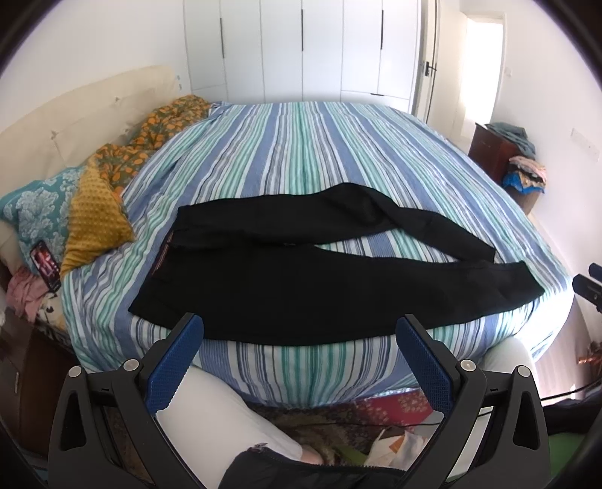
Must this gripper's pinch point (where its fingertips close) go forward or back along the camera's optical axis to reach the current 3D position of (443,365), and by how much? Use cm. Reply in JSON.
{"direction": "back", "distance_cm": 6.7}

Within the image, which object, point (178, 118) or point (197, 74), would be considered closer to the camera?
point (178, 118)

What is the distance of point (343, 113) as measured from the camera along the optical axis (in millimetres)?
1277

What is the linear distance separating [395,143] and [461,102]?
2.669 m

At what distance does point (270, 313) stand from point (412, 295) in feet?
0.837

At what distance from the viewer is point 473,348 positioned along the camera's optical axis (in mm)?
328

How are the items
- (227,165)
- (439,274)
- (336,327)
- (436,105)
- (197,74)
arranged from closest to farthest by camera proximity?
(336,327)
(439,274)
(227,165)
(197,74)
(436,105)

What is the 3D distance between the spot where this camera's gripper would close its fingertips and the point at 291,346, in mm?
227

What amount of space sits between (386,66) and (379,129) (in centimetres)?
148.2

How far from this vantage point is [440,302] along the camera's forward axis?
35.8cm

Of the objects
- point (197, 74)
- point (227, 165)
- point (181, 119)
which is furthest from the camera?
point (197, 74)

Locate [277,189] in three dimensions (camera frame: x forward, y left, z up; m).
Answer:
(0.651, 0.059, 0.172)

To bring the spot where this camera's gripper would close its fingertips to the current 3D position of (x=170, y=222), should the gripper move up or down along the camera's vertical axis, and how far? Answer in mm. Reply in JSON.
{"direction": "up", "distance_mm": 105}

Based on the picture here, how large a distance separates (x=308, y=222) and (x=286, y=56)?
2.155m

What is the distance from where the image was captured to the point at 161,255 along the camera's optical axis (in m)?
0.474

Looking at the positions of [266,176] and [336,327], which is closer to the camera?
[336,327]

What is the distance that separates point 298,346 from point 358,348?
3.57 inches

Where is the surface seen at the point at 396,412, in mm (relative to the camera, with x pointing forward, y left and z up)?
(594, -339, -561)

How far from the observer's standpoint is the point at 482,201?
0.614 m

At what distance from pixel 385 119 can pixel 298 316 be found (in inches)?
55.26

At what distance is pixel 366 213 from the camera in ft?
1.777

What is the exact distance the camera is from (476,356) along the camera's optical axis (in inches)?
13.72

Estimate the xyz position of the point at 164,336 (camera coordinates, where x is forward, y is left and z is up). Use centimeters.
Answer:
(32.8, 22.8, -15.0)

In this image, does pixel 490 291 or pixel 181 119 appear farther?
pixel 181 119

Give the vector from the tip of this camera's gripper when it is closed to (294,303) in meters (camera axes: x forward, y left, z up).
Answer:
(0.250, 0.006, -0.058)

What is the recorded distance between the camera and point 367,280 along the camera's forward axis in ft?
1.351

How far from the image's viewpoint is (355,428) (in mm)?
571
